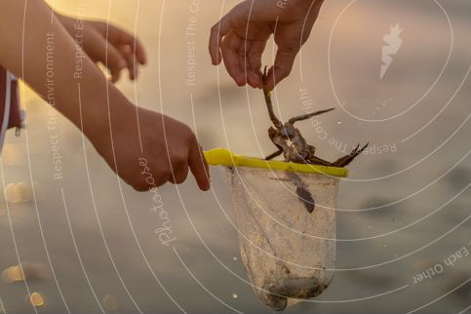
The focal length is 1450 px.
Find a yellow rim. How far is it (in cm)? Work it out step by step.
Position in the image: (263, 164)
Opposite edges: (203, 152), (347, 174)
Span in the image = √((347 − 203)² + (174 − 152)²) = 146 px
Physical span ≈ 16.4 cm
Distance from the camera = focal length × physical span / span in the image = 1450 × 16.4 / 146 = 162.9 cm
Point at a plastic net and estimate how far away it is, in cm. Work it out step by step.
Position in the image: (285, 228)
Opposite edges: (277, 164), (294, 302)
Span in the image = √((294 − 277)² + (302 − 164)²) = 139 px
Physical span ≈ 16.1 cm
Distance from the camera = focal length × physical span / span in the image = 1450 × 16.1 / 139 = 167.9 cm
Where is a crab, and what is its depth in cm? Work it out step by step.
Position in the image: (299, 146)
Opposite edges: (262, 71), (313, 211)
Span in the image = √((313 − 262)² + (211 − 71)²) = 149 px
Physical span ≈ 17.0 cm
Distance from the camera = focal length × physical span / span in the image = 1450 × 17.0 / 149 = 165.4 cm
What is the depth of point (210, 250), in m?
1.90
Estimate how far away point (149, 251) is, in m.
1.90
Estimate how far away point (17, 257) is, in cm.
184.8
